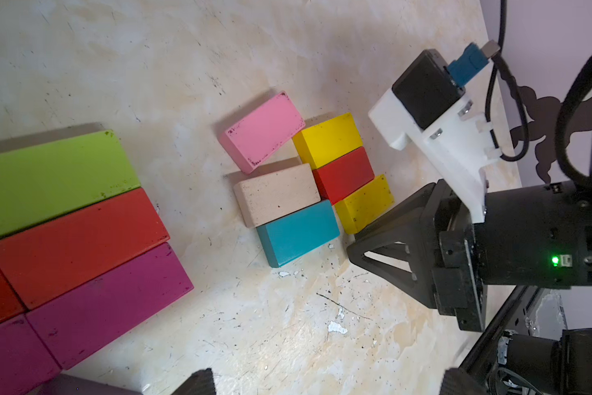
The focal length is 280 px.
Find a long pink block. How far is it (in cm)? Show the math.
Pixel: (98, 311)
Endpoints: (95, 278), (128, 329)
Apparent span = √((128 - 95)² + (329 - 278)²) = 61 px
Actual span ≈ 2.8 cm
Distance = focal length × actual span / apparent span = 280 × 2.8 / 61 = 12.9 cm
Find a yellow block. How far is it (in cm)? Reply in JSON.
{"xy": [326, 141], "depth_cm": 22.4}
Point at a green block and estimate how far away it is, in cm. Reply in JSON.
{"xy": [13, 189], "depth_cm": 11.6}
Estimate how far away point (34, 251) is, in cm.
11.8
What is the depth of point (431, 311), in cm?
31.5
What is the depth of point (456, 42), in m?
0.43
